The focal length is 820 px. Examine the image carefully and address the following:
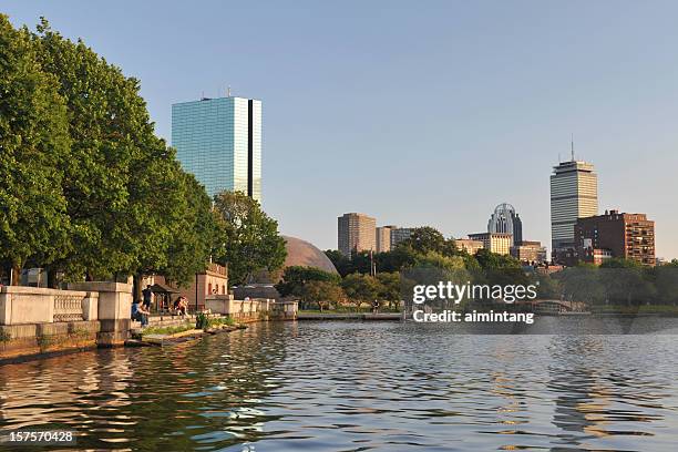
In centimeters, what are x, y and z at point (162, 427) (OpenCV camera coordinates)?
(-314, 357, 1464)

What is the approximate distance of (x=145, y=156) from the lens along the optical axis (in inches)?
2008

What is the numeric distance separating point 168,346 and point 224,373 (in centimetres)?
1683

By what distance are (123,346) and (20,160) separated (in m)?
10.1

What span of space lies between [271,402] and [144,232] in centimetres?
3121

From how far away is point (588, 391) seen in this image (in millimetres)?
21891

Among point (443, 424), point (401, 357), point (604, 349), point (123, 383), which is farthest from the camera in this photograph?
point (604, 349)

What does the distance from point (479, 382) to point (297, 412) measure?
27.4 feet

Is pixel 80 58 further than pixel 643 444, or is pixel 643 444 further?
pixel 80 58

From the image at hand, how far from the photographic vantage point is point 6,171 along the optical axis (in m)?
36.2

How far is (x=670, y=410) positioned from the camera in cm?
1795

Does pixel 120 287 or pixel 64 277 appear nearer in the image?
pixel 120 287

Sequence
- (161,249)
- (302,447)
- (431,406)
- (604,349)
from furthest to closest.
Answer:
(161,249)
(604,349)
(431,406)
(302,447)

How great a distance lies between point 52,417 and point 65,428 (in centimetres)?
153

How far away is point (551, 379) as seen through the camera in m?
25.4

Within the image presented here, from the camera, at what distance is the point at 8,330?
2877 cm

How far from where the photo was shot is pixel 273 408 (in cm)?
1781

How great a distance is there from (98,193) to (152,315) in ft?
60.4

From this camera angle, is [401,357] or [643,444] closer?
[643,444]

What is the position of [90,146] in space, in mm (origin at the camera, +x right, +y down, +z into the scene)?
(-13877, -4420, 46031)

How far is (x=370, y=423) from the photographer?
51.0ft

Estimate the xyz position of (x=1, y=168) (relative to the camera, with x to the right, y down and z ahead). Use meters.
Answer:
(-14.78, -2.50, 36.16)

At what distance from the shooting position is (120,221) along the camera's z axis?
4647cm
